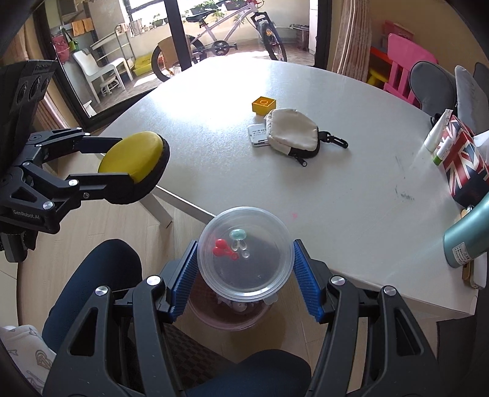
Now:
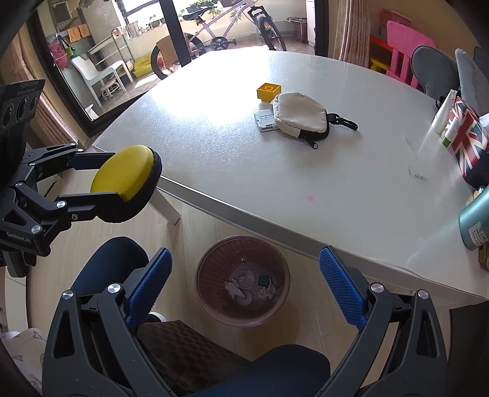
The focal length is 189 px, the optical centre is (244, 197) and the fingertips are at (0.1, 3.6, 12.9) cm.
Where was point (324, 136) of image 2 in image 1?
[313, 153]
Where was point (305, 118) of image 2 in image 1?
[296, 136]
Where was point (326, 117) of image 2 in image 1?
[317, 134]
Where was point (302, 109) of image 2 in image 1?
[294, 126]
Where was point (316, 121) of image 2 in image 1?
[307, 139]
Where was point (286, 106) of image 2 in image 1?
[279, 123]
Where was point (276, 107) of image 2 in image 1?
[269, 124]
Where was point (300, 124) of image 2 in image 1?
[291, 142]
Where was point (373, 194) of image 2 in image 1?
[357, 213]
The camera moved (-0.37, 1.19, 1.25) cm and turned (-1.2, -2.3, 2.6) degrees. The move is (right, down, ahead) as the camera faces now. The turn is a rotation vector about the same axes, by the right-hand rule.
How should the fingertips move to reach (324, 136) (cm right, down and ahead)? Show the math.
Same point in image 1: (313, 153)
Lens distortion: too large to triangulate
Estimated depth ≈ 22.2 cm
Right of the camera ≈ 10.4 cm
Down from the camera ≈ -8.1 cm
Offset = (right, down, depth) - fingertips = (10.4, -8.1, 22.2) - (0.1, 3.6, 12.9) = (10.3, -11.7, 9.3) cm
Between the fingers? no
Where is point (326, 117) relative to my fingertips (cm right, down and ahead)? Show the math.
Same point in image 1: (317, 134)
Lens distortion: too large to triangulate
Estimated depth ≈ 22.9 cm
Right of the camera ≈ 11.5 cm
Down from the camera ≈ -11.4 cm
Offset = (right, down, depth) - fingertips = (11.5, -11.4, 22.9) - (0.1, 3.6, 12.9) = (11.4, -15.0, 10.0) cm
Between the fingers? no
